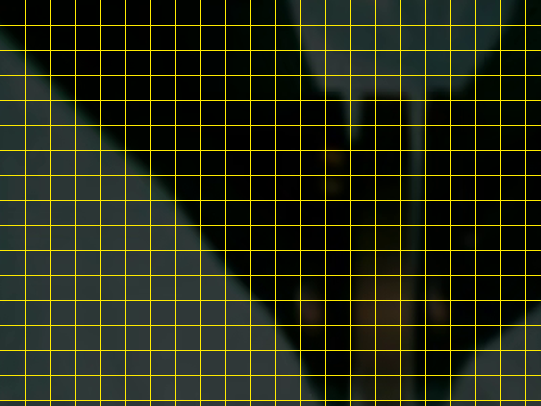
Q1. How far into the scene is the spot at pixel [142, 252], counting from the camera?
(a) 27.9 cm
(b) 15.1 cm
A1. (b) 15.1 cm

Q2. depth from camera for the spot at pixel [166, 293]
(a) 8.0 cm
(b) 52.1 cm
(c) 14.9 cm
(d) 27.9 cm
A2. (c) 14.9 cm

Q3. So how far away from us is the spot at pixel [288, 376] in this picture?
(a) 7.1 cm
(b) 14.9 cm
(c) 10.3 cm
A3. (b) 14.9 cm

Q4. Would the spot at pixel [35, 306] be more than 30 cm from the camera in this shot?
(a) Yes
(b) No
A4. (b) No

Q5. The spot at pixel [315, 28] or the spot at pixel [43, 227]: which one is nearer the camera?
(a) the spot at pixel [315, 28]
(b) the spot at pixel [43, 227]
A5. (b) the spot at pixel [43, 227]

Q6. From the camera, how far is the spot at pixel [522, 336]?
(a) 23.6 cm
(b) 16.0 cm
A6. (b) 16.0 cm

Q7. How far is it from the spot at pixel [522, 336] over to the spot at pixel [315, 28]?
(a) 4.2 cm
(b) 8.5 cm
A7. (b) 8.5 cm

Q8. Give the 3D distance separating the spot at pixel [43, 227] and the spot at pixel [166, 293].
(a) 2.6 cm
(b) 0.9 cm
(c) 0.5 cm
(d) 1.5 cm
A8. (a) 2.6 cm

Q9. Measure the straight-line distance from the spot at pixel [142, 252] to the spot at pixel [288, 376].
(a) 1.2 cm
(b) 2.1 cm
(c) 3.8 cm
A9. (c) 3.8 cm

